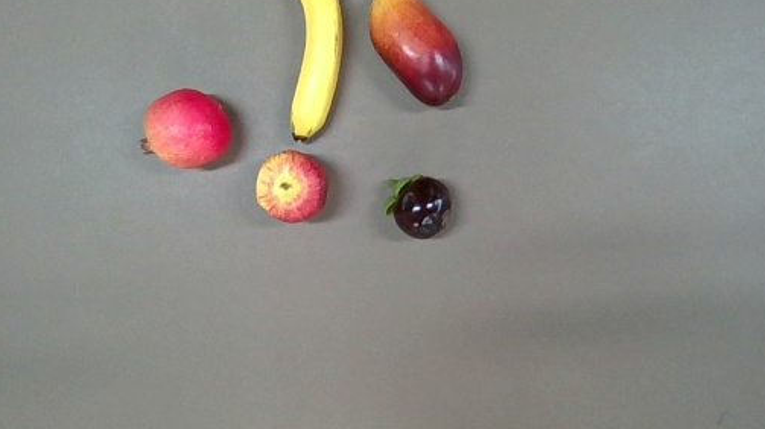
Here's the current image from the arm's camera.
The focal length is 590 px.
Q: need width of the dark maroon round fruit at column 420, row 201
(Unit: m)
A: 0.063
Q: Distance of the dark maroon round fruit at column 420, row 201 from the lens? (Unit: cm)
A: 57.0
